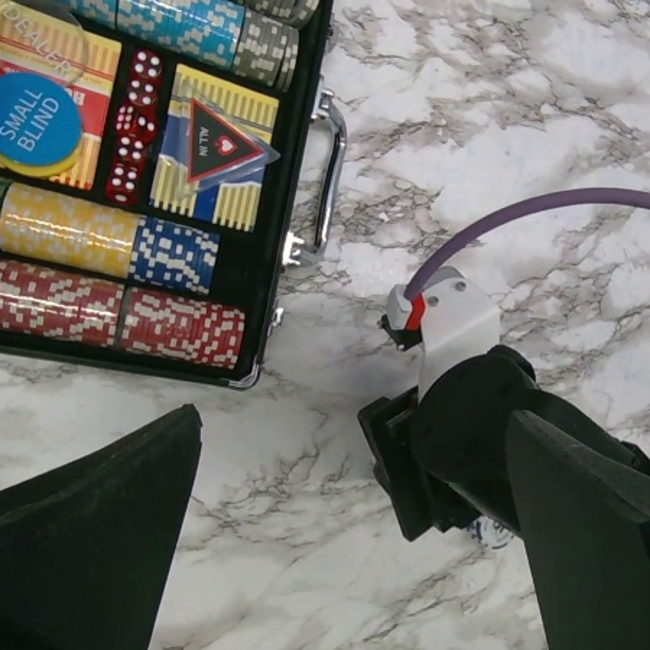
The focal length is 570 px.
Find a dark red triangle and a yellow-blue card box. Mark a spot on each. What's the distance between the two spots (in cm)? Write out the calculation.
Dark red triangle: pixel (217, 146), depth: about 35.1 cm
Yellow-blue card box: pixel (249, 194), depth: about 36.9 cm
Offset in the image plane: about 3.0 cm
Depth offset = 36.9 - 35.1 = 1.8 cm
Distance = sqrt(offset in the image plane^2 + depth offset^2) = sqrt(3.0^2 + 1.8^2) = 3.5 cm
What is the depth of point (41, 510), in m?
0.082
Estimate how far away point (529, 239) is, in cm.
49.1
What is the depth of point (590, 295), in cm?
52.1
